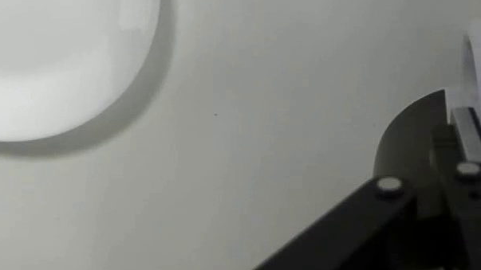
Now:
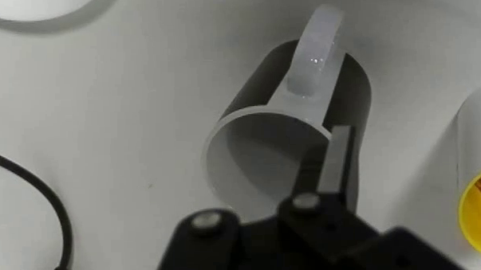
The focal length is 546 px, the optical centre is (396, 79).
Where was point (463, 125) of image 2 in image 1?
out of view
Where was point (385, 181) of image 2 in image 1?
out of view
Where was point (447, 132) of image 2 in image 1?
out of view
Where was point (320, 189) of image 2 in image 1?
on the gripper
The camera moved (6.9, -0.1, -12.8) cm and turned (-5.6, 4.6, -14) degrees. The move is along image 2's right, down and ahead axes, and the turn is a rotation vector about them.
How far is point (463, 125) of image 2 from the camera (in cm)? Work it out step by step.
In image 1: out of view, so can't triangulate
Depth ≈ 37.2 cm
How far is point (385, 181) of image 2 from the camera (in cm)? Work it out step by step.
In image 1: out of view, so can't triangulate
Depth ≈ 43.2 cm
